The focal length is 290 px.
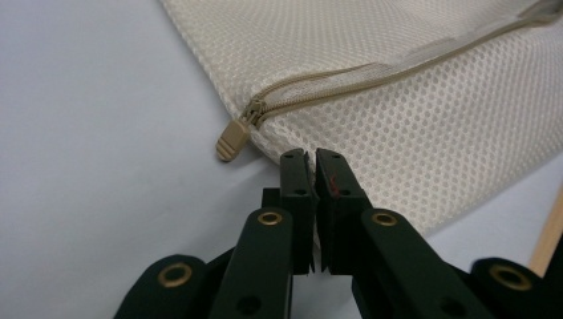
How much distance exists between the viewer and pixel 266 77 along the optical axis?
0.121m

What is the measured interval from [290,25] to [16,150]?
13.9 cm

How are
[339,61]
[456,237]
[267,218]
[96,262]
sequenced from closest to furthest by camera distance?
[267,218]
[96,262]
[456,237]
[339,61]

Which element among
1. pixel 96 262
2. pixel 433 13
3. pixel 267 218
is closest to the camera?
pixel 267 218

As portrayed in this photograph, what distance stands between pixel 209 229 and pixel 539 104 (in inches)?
7.77

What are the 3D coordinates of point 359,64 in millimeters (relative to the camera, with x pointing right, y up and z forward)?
(40, 49, 148)

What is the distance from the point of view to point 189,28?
0.486 ft

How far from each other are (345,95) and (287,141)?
0.036 metres

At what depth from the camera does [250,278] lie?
0.052m

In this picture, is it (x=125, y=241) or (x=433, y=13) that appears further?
(x=433, y=13)

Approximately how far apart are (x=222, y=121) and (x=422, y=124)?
3.57 inches

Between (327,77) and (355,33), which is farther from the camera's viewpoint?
(355,33)

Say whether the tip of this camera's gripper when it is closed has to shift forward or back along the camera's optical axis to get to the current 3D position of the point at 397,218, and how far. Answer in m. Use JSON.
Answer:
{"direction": "back", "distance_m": 0.046}

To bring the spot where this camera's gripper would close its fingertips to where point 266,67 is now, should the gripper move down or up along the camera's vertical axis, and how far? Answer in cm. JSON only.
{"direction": "up", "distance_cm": 4.9}

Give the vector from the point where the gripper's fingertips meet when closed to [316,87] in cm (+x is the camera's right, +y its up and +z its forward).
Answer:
(0.5, 3.8, 0.6)

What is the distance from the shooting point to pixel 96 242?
95 mm

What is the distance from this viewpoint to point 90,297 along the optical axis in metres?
0.087

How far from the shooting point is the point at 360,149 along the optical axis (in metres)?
0.117

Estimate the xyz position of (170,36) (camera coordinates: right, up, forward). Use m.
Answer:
(-0.058, 0.064, 0.149)

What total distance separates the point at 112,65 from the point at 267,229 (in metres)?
0.116

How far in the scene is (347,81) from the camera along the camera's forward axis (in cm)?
13.1

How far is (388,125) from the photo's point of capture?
12.4 cm

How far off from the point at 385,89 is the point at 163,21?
120mm

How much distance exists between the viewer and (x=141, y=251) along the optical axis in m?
0.096

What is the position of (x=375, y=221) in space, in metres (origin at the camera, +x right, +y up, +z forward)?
(0.023, -0.015, 0.070)

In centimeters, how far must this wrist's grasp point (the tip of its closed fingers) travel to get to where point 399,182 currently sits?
3.8

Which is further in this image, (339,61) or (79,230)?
(339,61)
